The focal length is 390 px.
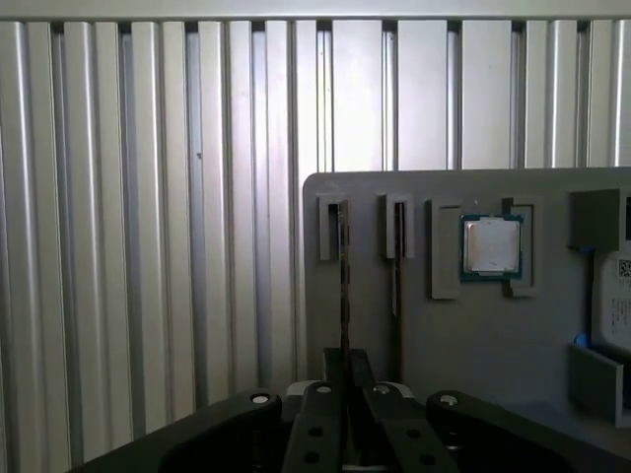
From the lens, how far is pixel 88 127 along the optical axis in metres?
0.23

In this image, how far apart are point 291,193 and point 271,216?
0.02 m

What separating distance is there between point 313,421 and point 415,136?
0.19m

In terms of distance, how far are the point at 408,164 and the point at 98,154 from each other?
0.19 m

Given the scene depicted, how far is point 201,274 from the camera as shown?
240 millimetres

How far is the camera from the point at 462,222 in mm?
221

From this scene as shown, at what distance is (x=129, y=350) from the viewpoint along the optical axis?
24.1 centimetres

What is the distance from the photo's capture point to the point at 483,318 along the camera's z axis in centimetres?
23.5

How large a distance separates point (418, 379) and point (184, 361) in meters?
0.14

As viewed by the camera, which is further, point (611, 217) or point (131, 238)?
point (131, 238)

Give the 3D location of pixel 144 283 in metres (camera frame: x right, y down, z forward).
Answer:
(-0.105, 0.026, 0.238)

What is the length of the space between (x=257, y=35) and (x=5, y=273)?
0.697 ft

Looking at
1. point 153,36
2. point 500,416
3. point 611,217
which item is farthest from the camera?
point 153,36

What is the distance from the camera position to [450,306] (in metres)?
0.23

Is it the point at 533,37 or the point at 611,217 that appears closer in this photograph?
the point at 611,217

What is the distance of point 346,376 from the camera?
141 millimetres

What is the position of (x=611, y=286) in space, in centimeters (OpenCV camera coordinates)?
(16.5, 2.6, 21.5)

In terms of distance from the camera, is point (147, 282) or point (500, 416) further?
point (147, 282)

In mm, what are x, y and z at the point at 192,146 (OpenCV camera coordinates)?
(-75, -57, 235)

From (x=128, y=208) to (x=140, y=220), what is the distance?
1.1cm

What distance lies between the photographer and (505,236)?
220mm

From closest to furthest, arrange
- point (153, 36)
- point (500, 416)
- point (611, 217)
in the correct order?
point (500, 416) < point (611, 217) < point (153, 36)

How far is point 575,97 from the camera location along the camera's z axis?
0.775 feet
